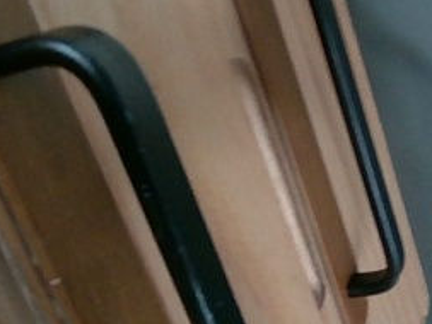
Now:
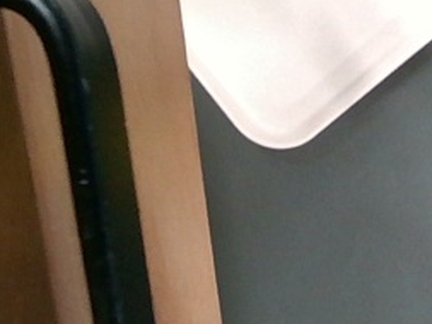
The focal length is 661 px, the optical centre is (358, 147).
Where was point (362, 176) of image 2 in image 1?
out of view
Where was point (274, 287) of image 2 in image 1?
out of view
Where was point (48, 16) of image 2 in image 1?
moved
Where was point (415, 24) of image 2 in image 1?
out of view
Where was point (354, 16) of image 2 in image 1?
out of view
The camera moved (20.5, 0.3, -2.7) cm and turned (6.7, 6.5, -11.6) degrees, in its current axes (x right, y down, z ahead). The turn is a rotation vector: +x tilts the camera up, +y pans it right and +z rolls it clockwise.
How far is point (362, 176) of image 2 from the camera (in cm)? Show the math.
In image 1: out of view, so can't triangulate
Depth: about 39.3 cm
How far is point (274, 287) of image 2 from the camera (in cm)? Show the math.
In image 1: out of view, so can't triangulate
Depth: about 42.5 cm
